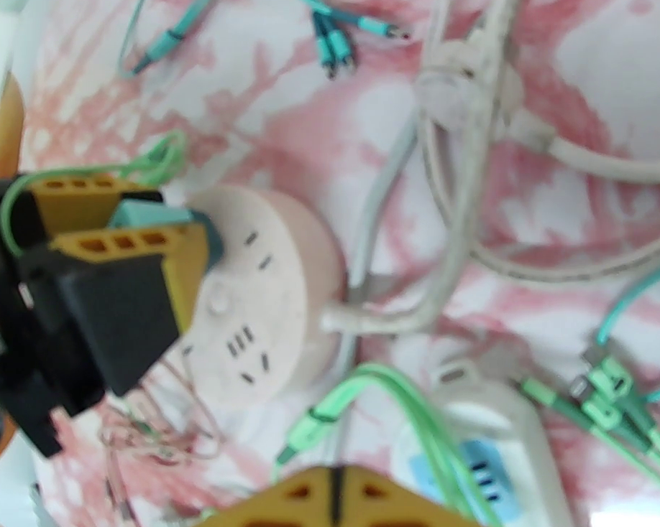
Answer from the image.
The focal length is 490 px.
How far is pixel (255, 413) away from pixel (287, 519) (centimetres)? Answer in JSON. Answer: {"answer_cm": 17.5}
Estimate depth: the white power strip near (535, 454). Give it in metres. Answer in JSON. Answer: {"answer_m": 0.133}
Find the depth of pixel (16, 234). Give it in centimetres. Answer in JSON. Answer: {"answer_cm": 15.4}
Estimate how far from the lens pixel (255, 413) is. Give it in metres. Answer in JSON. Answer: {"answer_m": 0.237}
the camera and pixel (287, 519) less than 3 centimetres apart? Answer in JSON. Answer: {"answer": false}
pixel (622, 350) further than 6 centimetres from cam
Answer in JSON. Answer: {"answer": true}
